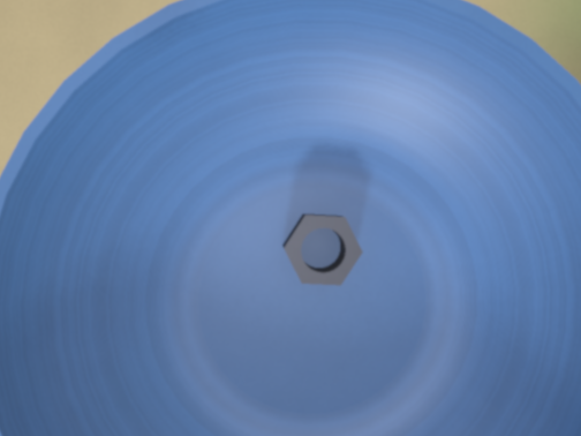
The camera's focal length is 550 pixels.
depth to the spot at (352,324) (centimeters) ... 16
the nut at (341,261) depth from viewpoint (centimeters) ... 15
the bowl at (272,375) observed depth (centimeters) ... 16
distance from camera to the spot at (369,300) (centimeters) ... 16
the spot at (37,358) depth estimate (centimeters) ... 14
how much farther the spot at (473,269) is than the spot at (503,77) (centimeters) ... 3
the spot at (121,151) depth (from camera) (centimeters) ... 14
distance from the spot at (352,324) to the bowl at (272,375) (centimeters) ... 3
